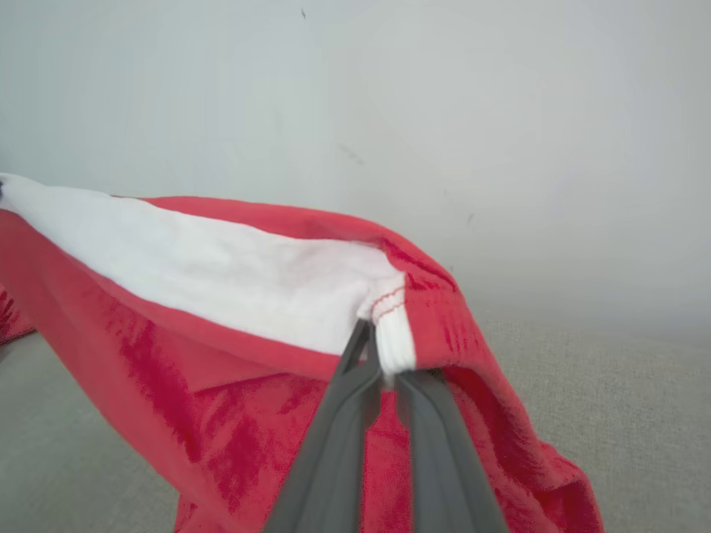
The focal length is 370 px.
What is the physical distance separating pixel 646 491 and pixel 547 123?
0.305 metres

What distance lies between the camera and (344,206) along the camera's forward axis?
1.757 feet

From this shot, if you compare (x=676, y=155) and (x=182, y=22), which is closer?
(x=676, y=155)

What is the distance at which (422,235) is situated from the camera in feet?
1.639

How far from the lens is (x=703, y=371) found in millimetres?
250

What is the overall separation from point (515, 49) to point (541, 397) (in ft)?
0.966

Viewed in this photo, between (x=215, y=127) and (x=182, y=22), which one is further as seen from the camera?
(x=215, y=127)

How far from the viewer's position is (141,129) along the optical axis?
66.0 cm

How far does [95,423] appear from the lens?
0.981 ft

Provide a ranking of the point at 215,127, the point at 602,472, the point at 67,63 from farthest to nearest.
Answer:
the point at 67,63 → the point at 215,127 → the point at 602,472

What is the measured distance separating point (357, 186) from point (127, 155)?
1.680 feet

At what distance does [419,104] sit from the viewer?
38.5 cm

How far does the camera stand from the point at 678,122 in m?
0.276

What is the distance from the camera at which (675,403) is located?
23.2 cm

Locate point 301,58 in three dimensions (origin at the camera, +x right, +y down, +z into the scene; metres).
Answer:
(-0.061, -0.238, 0.420)

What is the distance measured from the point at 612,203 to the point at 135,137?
29.79 inches

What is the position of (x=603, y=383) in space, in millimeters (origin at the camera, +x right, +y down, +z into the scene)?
(185, 88, 253)

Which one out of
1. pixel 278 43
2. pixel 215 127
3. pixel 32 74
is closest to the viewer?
pixel 278 43

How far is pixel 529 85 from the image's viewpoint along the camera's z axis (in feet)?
1.047

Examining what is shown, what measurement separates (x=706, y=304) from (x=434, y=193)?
0.333m

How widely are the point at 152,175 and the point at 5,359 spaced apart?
442 millimetres

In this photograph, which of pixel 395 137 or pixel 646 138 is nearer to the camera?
pixel 646 138

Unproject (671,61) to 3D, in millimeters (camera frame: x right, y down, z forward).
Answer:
(249, -163, 255)
